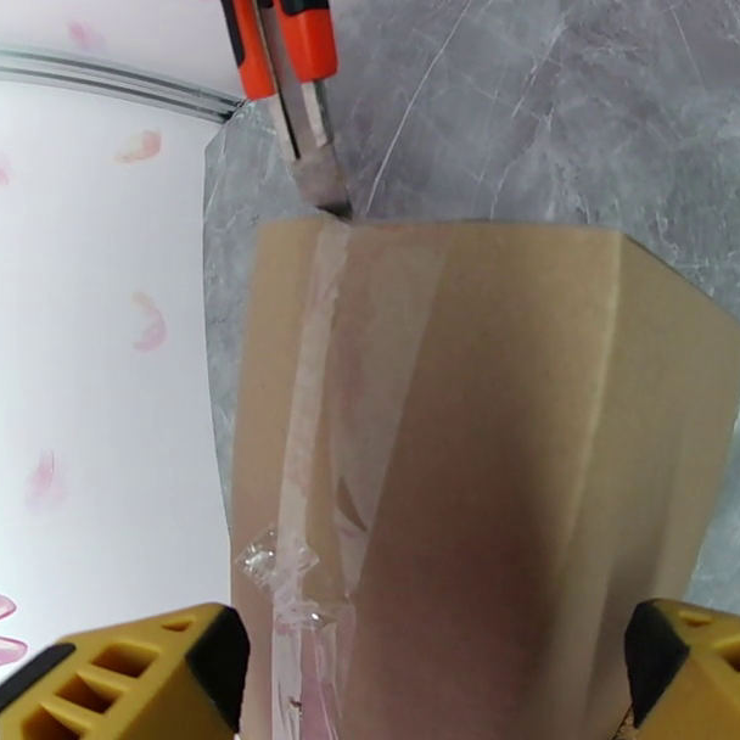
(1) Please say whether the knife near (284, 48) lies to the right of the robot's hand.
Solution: No
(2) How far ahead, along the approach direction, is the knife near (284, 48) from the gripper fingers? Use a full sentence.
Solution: The knife near (284, 48) lies ahead of the gripper tips, along the gripper axis, by 79 mm.
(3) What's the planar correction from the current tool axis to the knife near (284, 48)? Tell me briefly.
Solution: Move the gripper 44 mm left and 113 mm up.
